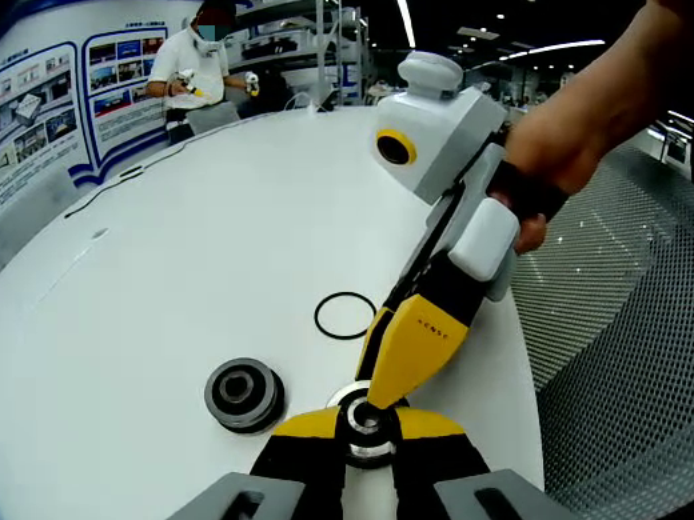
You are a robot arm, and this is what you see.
Looking through the camera, the surface at [242, 67] is about 202.5 cm away.
Relative to the camera, the surface at [282, 67] sits at a depth of 223.4 cm.
Of the pair the surface at [537, 136] and the surface at [212, 266], the one farther out is the surface at [212, 266].
Ranking the surface at [521, 411] and the surface at [295, 199] by depth, the farther comes out as the surface at [295, 199].
The camera's distance to the surface at [275, 275] comes out to 23.8 cm.
